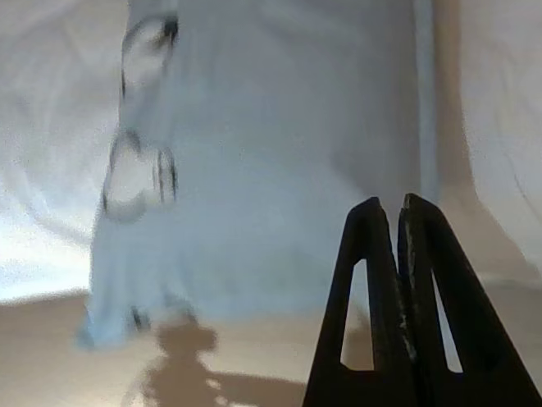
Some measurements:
Say the depth of the spot at x=257, y=138. A rough figure will do. 391 millimeters.
closer one? the spot at x=97, y=116 / the spot at x=490, y=25 The spot at x=490, y=25.
How much farther than the spot at x=198, y=208 is the spot at x=61, y=157 from the camera? A rough figure will do. 284 millimeters.
How far away from the viewer does the spot at x=25, y=219 sit? A rough figure will do. 744 millimeters.
Does the spot at x=49, y=244 lie beyond 540 millimeters of the camera? (Y/N) Y.
If you measured straight from the spot at x=198, y=208 to the spot at x=61, y=157 with a ruler, what would you get? A rough figure will do. 352 millimeters.
The spot at x=49, y=244 to the spot at x=257, y=138, how far? A rough figure will do. 500 millimeters.
